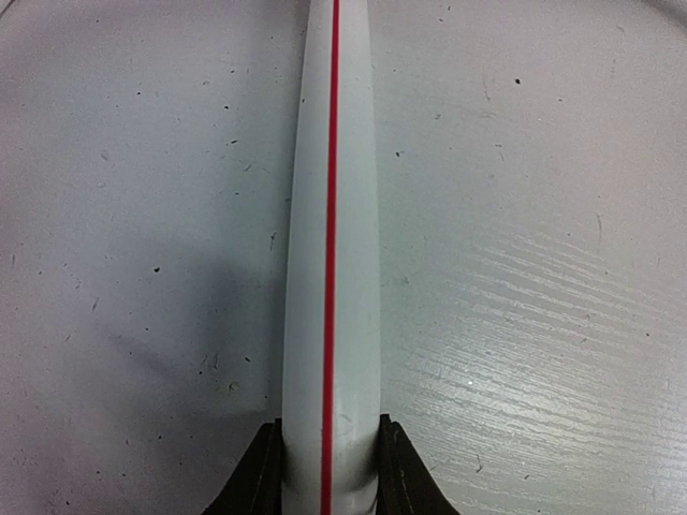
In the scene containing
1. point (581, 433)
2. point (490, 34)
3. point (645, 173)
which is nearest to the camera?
point (581, 433)

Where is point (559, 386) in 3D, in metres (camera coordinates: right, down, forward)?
(0.070, 0.042, 0.094)

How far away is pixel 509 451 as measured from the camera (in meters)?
0.089

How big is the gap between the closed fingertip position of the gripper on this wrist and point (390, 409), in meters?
0.017

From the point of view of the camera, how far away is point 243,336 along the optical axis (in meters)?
0.107

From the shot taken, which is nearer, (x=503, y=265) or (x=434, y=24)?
(x=503, y=265)

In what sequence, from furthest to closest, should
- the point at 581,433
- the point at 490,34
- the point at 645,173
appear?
the point at 490,34
the point at 645,173
the point at 581,433

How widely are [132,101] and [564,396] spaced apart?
0.210 metres

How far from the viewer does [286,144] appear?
12.7 centimetres

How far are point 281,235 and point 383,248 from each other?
3.3 cm

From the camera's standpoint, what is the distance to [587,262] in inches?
4.12

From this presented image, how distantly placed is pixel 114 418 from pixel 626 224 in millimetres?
198

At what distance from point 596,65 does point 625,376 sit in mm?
143

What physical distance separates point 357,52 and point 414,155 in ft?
0.166

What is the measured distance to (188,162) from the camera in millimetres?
129

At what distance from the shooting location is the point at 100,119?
0.144 m

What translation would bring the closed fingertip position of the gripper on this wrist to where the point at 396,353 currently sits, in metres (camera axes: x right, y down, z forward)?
(0.018, -0.022, 0.008)

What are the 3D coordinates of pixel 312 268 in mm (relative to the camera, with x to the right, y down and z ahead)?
(-6, 5, 100)

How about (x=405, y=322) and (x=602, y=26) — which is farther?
(x=602, y=26)

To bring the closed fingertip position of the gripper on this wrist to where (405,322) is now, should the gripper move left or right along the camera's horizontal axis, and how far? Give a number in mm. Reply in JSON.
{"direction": "right", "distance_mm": 20}

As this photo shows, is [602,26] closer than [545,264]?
No

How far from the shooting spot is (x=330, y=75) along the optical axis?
124 millimetres

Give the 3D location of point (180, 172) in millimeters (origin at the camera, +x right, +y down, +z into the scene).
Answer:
(-58, -30, 128)

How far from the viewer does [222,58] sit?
0.481 feet

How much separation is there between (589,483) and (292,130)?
16.2 centimetres

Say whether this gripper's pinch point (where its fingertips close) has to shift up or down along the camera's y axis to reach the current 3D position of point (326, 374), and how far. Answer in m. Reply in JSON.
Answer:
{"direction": "up", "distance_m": 0.020}

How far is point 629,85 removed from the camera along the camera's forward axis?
12.8cm
